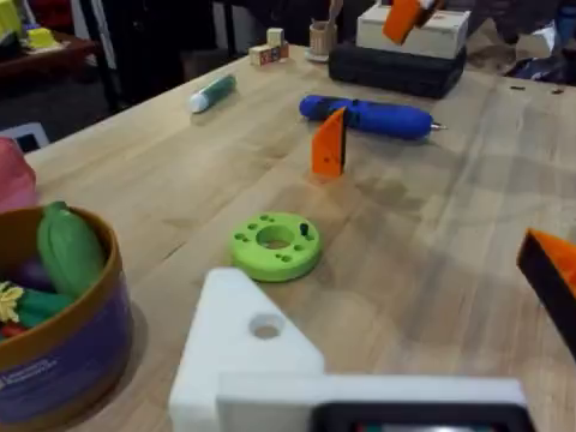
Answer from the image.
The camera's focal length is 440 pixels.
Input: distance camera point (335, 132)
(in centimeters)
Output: 53.0
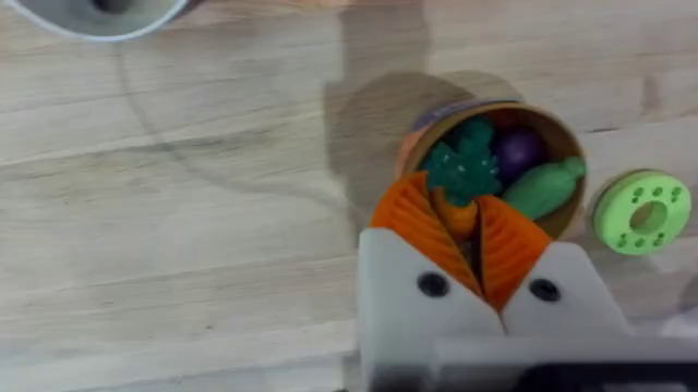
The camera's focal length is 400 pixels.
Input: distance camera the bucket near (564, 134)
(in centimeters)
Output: 29.5
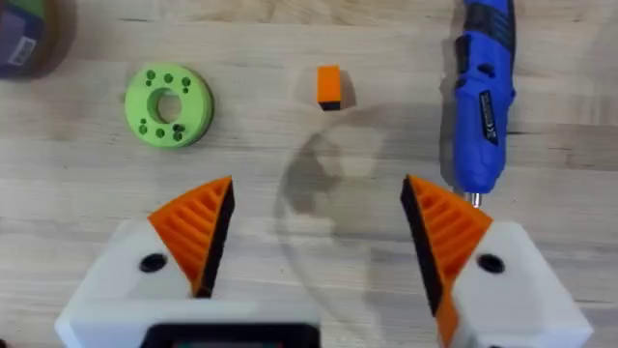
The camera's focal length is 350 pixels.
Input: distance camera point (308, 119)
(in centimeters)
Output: 37.9
